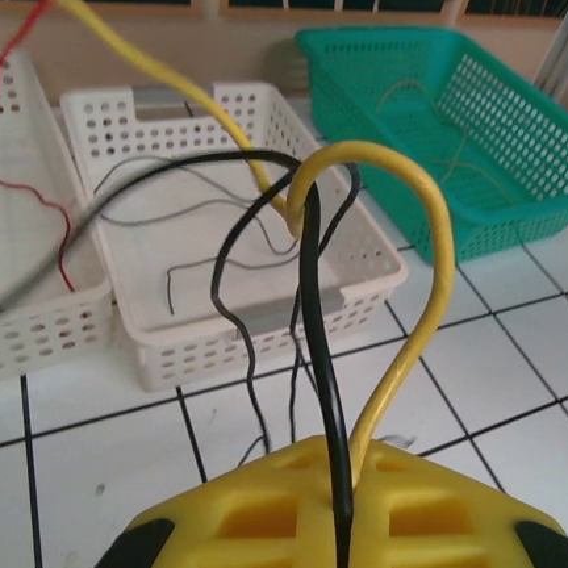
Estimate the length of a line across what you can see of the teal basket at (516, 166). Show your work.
Physical span ≈ 36.5 cm
Edge pixels: (315, 29), (564, 226)
Apparent span = √((564 − 315)² + (226 − 29)²) = 318 px
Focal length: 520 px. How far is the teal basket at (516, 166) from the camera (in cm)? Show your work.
Distance = focal length × physical span ÷ apparent span = 520 × 36.5 ÷ 318 = 59.7 cm
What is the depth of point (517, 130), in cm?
64.7
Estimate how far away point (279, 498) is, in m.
0.072
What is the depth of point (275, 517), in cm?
7.3
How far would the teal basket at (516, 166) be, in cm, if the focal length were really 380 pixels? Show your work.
Distance = focal length × physical span ÷ apparent span = 380 × 36.5 ÷ 318 = 43.6 cm
